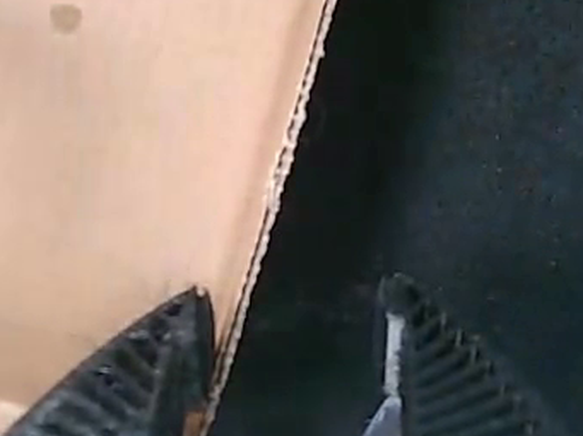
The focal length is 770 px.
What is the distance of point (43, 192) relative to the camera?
0.162 metres

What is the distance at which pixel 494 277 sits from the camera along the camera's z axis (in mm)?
174

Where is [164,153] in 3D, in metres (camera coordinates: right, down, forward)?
(-0.027, -0.014, 0.163)

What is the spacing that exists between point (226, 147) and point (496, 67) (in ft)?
0.216

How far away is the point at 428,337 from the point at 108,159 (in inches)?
3.14

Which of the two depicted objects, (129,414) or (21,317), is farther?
(21,317)

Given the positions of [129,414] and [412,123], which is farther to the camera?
[412,123]

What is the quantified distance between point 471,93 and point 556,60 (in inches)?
0.83

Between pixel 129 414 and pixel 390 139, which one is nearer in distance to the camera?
pixel 129 414

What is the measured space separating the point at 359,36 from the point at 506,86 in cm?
3.6

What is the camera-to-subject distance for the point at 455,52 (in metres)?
0.178

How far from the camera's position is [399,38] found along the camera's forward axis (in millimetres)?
178

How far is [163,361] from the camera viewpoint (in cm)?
11.5

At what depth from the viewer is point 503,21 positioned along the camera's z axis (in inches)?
7.05

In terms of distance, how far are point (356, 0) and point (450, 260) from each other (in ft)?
0.208

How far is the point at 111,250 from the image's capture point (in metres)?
0.162

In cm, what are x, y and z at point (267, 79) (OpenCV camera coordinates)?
(-0.5, -2.9, 16.3)

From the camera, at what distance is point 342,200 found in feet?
0.574

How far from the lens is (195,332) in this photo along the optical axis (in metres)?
0.124

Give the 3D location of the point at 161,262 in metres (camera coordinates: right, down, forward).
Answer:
(-0.027, 0.009, 0.161)

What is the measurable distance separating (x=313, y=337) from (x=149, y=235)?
4.3 cm
